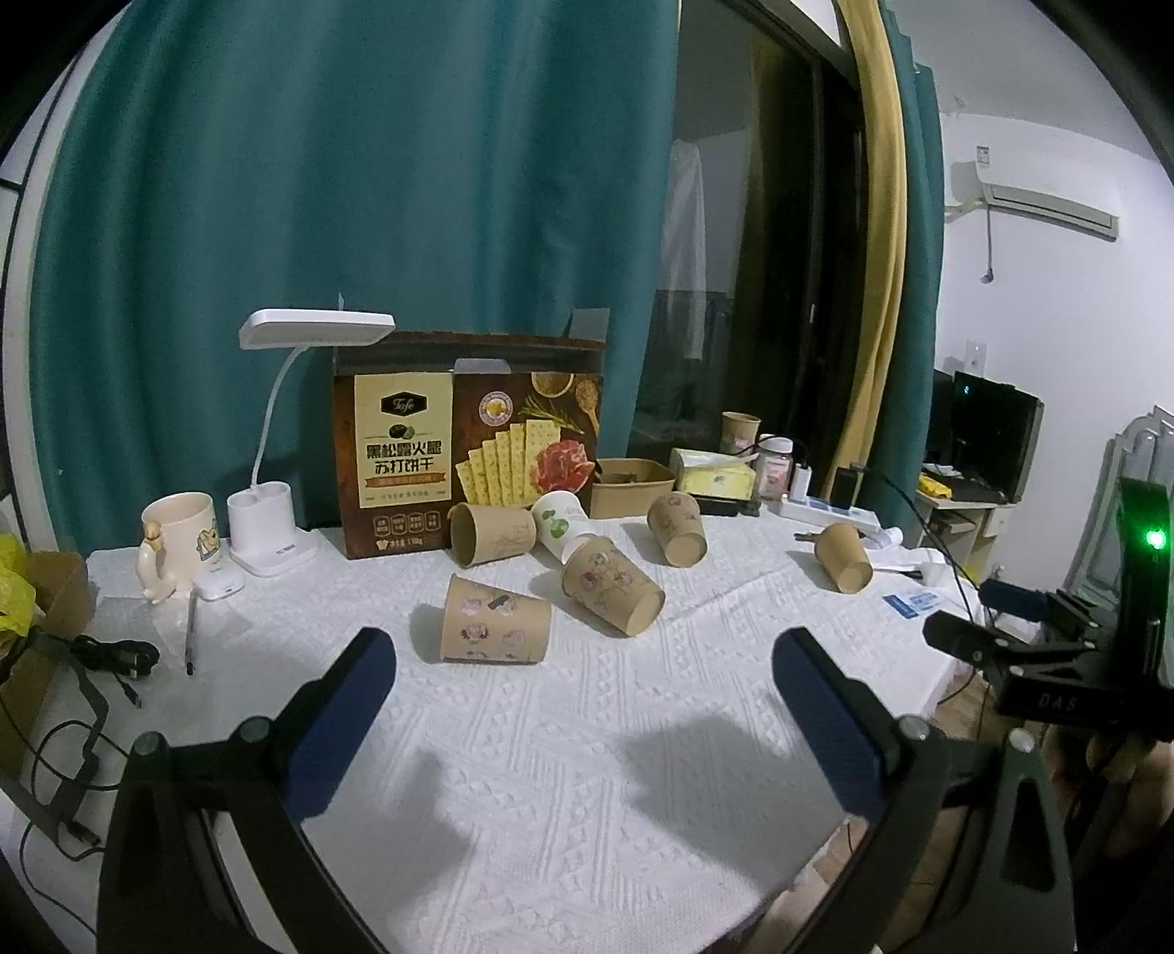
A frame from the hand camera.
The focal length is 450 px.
**Question:** For my lab report, what is the width of the printed brown cup @ (601, 577), in millimetres?
**Answer:** That'd be about 60 mm.

**Question:** Tell me the actual length of the printed brown cup @ (601, 577). Use millimetres.
**Answer:** Roughly 101 mm at its longest.

**Question:** So how far away from us is the white desk lamp in this picture, in millimetres?
**Answer:** Depth: 441 mm.

